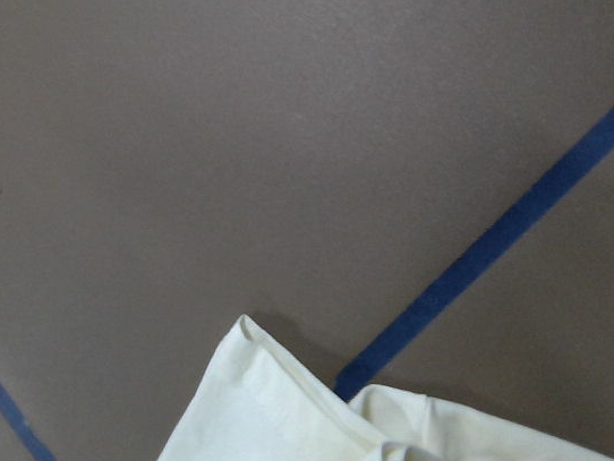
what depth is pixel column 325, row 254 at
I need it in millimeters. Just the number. 211
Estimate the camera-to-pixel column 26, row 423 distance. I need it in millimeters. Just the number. 255
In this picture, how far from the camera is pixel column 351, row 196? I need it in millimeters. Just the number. 208
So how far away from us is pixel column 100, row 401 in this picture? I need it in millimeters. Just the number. 243
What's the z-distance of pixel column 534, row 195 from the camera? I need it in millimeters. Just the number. 188
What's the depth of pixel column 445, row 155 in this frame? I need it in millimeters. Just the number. 198
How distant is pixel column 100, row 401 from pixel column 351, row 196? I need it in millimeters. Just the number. 152
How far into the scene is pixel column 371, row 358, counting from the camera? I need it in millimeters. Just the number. 203
